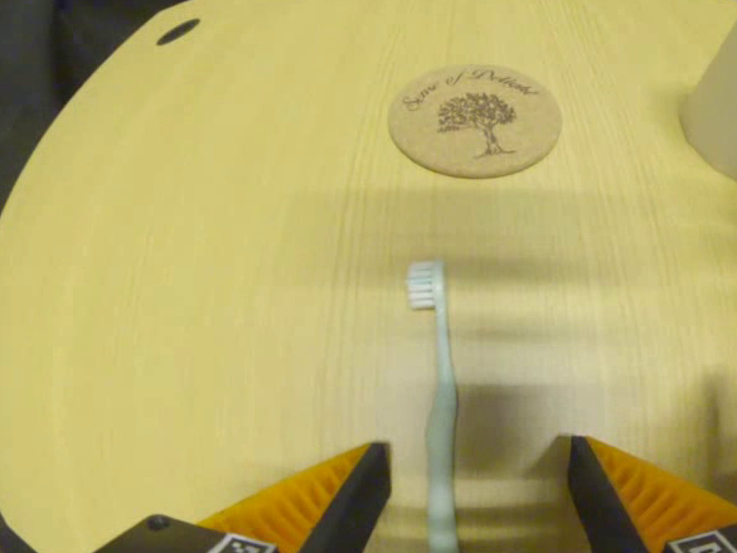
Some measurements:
Could you estimate how far the spot at pixel (731,417) is from the camera? I need it in inches. Roughly is fine. Just the number. 5
Would the spot at pixel (310,119) be farther from the viewpoint than the spot at pixel (565,306)? Yes.
Compare the depth of the spot at pixel (620,59) and the spot at pixel (662,292); which is closer to the camera? spot at pixel (662,292)
